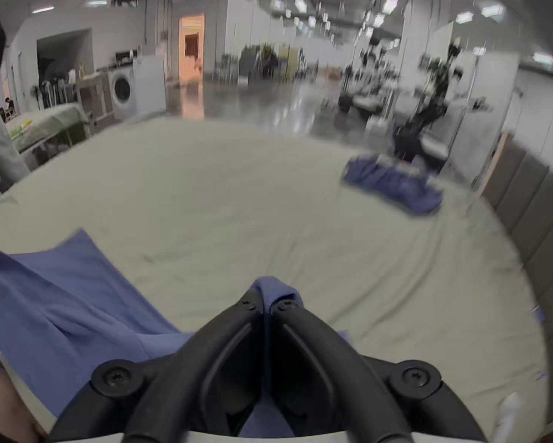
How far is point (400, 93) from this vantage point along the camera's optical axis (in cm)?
278.5

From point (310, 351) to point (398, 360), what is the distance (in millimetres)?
316

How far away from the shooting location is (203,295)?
308 mm

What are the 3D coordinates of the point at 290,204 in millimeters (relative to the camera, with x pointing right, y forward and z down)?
(34, 504, -40)

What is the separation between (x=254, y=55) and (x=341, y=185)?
7.082 meters

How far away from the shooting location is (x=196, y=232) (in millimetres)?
399

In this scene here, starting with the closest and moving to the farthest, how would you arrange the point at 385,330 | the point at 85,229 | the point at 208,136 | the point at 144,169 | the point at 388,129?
the point at 385,330 < the point at 85,229 < the point at 144,169 < the point at 208,136 < the point at 388,129

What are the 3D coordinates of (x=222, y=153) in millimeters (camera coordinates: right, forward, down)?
(-180, 662, -225)

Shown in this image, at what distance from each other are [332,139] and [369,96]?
2219 millimetres

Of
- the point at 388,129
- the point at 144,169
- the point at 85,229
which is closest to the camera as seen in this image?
the point at 85,229

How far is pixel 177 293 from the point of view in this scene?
30.1 cm

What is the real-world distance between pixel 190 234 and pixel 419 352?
47.5 centimetres

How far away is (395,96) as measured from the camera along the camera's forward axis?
2993mm

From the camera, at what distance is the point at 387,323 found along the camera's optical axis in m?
0.307

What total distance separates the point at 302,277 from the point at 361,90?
4107 millimetres

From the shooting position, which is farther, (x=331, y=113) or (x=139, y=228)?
(x=331, y=113)

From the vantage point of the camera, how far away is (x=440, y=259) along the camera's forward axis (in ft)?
1.395

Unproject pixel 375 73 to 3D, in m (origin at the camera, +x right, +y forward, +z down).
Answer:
(1.758, 2.801, -2.493)

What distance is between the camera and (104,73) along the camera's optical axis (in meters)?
1.785

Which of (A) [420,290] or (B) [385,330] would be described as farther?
(A) [420,290]

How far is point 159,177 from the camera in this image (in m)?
0.521

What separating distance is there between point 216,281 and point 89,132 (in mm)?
1881

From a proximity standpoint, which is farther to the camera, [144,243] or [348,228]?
[348,228]
